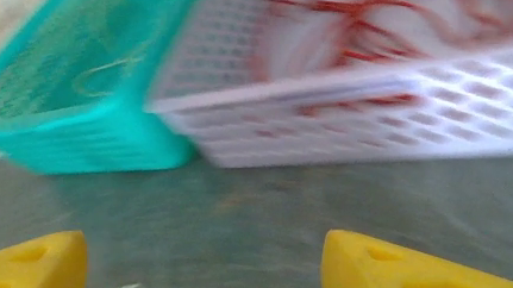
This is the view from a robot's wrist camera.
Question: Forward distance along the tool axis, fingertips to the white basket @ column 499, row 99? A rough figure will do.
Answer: 11 centimeters

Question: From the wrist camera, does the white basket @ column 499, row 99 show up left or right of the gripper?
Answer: right

